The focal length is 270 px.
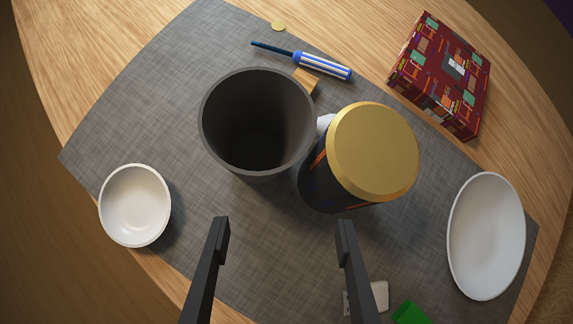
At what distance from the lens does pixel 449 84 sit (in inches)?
11.56

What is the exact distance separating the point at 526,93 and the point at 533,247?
287mm

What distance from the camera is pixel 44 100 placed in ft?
0.852

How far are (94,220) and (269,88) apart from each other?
1.115 m

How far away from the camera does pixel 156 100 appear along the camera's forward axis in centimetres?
27.6

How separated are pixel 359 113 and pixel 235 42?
215 millimetres

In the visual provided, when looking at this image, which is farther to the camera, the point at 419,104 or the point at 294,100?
the point at 419,104

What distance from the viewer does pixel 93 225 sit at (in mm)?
915

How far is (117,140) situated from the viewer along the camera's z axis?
0.260 metres

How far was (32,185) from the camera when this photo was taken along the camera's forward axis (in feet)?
2.970

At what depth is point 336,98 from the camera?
0.985 ft

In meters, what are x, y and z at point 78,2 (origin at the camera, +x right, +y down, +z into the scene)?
(-0.353, -0.272, 0.305)

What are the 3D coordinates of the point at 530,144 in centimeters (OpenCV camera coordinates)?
(42.4, -3.1, 33.2)

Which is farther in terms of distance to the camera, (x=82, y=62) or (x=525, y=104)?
(x=525, y=104)

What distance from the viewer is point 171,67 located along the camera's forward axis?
28.8 cm

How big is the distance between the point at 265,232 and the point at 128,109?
0.681 ft

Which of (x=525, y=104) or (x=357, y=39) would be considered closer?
(x=357, y=39)
